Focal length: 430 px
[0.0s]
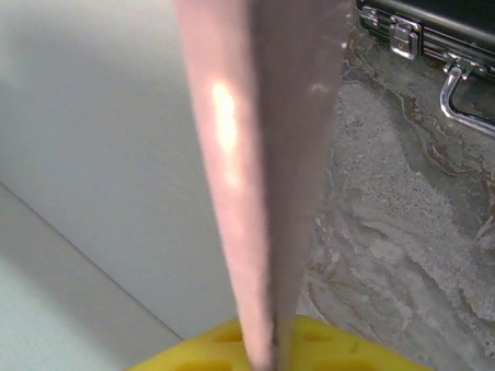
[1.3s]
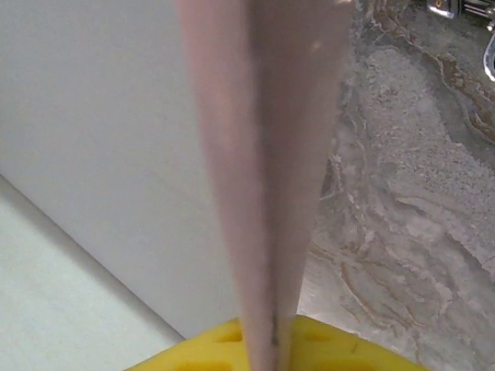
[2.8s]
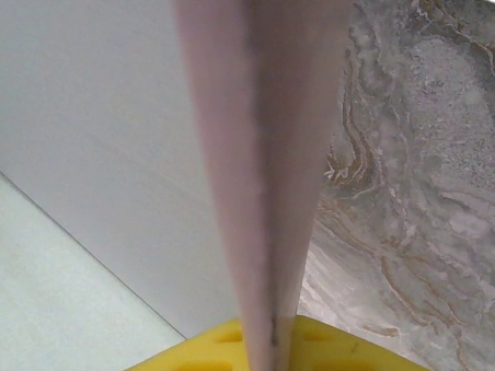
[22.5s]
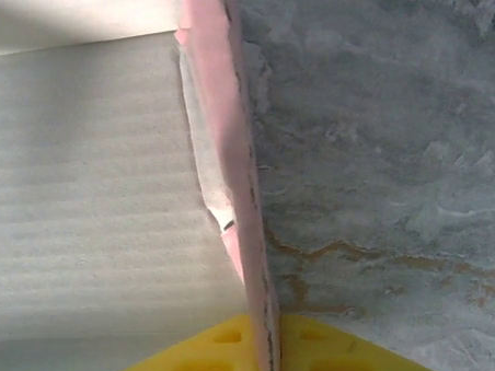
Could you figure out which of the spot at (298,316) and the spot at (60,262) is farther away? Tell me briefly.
The spot at (60,262), it's more distant.
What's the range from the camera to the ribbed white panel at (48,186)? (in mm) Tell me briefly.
Roughly 108 millimetres from the viewpoint.
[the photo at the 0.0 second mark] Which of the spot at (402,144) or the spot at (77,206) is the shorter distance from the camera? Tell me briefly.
The nearer one is the spot at (77,206).
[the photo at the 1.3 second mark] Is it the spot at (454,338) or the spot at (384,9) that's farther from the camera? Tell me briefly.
The spot at (384,9) is the farther one.
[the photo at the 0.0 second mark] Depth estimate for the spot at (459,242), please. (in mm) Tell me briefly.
293 millimetres or so.
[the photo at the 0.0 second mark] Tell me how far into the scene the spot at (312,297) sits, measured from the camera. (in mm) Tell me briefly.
Around 317 millimetres.
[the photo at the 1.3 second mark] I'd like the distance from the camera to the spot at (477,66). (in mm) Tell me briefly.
I'd say 300 millimetres.
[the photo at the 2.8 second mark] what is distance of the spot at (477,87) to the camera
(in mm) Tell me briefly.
Roughly 296 millimetres.
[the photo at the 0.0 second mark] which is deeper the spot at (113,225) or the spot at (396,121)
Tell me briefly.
Farther: the spot at (396,121)
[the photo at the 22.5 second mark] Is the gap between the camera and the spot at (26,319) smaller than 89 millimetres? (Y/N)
N.
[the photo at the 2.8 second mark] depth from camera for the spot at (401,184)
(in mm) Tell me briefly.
The spot at (401,184) sits about 308 millimetres away.
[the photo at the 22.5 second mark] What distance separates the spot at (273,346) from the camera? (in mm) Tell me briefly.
Roughly 71 millimetres.
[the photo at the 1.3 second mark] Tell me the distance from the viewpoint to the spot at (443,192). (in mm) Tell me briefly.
It's about 288 millimetres away.
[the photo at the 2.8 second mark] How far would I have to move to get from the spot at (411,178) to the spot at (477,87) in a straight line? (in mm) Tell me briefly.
They're about 79 millimetres apart.
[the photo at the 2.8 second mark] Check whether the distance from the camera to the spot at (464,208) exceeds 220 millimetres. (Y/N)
Y.
